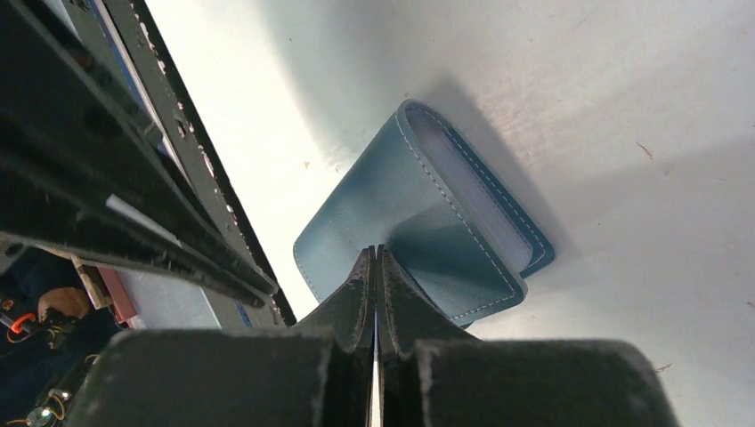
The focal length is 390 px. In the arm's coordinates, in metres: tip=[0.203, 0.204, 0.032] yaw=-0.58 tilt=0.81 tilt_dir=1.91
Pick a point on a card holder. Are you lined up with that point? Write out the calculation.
Card holder: pixel (418, 209)
Spot straight below the gripper: (415, 232)
Offset right in the image ≈ 0.016 m
Offset up in the image ≈ 0.023 m
Image right, in the arm's axes = (cos(yaw), sin(yaw)) = (cos(-0.58), sin(-0.58)) = (0.836, -0.548)
Image up, in the arm's axes = (-sin(yaw), cos(yaw)) = (0.548, 0.836)
Move = offset right × image right + offset up × image up = 0.016 × (0.836, -0.548) + 0.023 × (0.548, 0.836) = (0.026, 0.010) m
Target = tip + move = (0.203, 0.204) + (0.026, 0.010) = (0.229, 0.214) m
Length of the move = √(0.026² + 0.010²) = 0.028 m
Lined up (within 0.02 m)? 0.028 ≥ 0.02, so no
